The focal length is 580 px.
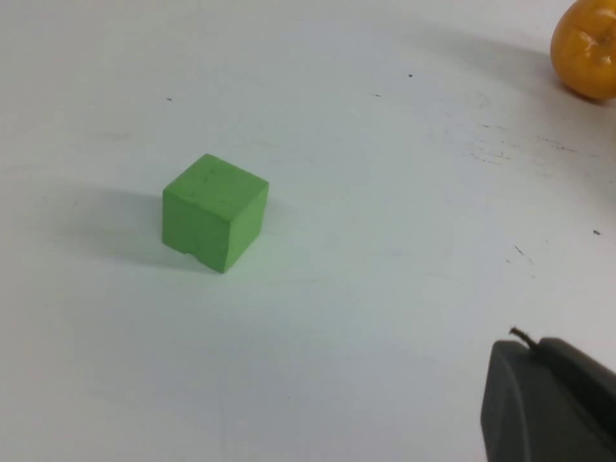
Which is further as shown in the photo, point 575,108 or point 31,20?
point 575,108

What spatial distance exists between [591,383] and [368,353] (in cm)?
15.9

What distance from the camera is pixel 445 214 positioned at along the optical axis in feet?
1.083

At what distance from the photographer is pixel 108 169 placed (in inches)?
11.87

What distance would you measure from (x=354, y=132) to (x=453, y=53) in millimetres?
169

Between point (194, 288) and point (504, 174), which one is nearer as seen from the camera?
point (194, 288)

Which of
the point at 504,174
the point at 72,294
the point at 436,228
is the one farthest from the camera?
the point at 504,174

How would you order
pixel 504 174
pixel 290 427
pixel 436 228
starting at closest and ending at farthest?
pixel 290 427
pixel 436 228
pixel 504 174

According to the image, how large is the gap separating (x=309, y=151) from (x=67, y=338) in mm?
177

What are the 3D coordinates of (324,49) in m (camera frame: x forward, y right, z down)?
(0.445, 0.012, -0.139)

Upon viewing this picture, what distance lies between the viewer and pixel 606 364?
0.896ft

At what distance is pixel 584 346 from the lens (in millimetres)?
278

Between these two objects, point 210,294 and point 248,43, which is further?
point 248,43

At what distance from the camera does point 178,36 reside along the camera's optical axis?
0.415 metres

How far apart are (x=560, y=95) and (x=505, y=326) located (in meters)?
0.267

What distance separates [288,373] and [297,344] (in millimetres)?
15

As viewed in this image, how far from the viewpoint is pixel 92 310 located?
239mm

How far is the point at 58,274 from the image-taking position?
0.248m

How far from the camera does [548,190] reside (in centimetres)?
36.8

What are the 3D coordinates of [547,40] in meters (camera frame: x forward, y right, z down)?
(0.546, 0.222, -0.177)

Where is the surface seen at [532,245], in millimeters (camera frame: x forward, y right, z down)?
(326, 125, 8)

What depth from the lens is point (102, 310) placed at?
0.787ft

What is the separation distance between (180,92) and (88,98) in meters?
0.055
